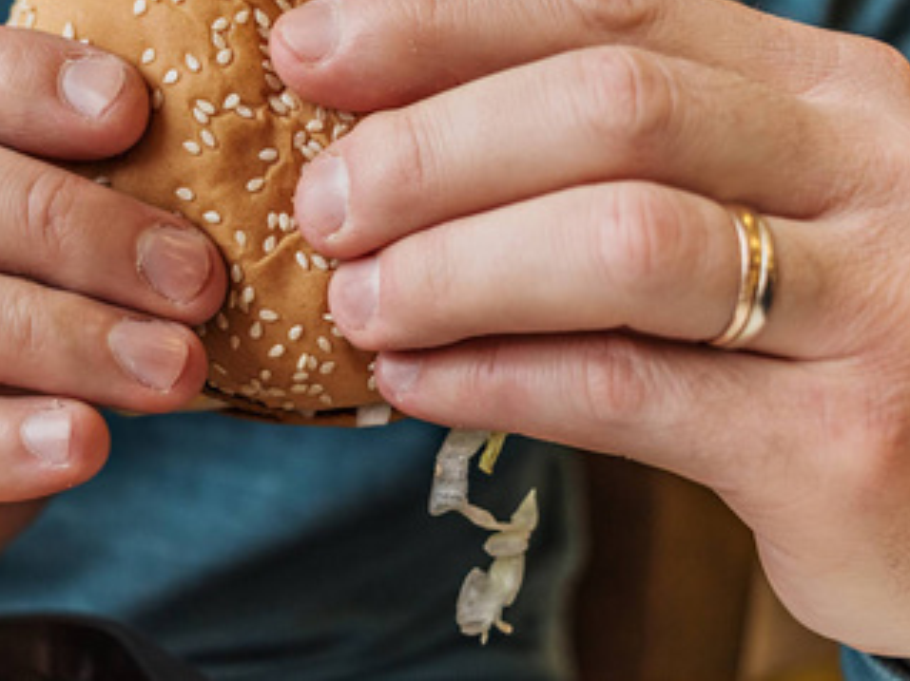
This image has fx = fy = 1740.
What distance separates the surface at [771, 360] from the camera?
11.4 in
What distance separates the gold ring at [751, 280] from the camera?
10.8 in
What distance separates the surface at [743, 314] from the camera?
10.9 in
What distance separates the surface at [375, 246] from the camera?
11.4 in
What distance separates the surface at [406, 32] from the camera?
11.2 in
